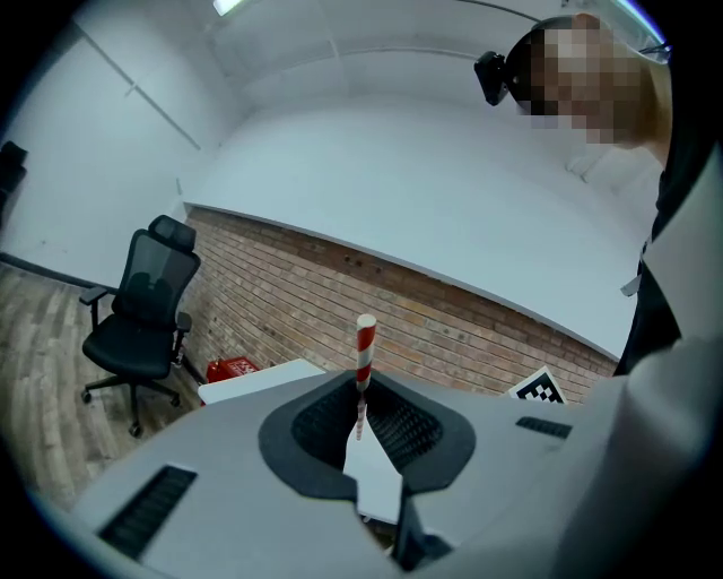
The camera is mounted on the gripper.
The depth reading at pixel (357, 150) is 101.4cm.
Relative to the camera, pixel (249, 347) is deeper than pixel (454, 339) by 18.1cm.
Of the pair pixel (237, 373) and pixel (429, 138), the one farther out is pixel (429, 138).
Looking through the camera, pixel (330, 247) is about 105.4cm away.
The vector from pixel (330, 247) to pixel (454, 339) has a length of 90.3cm.
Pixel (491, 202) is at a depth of 77.4cm.
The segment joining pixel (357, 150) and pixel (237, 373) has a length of 162.9cm.
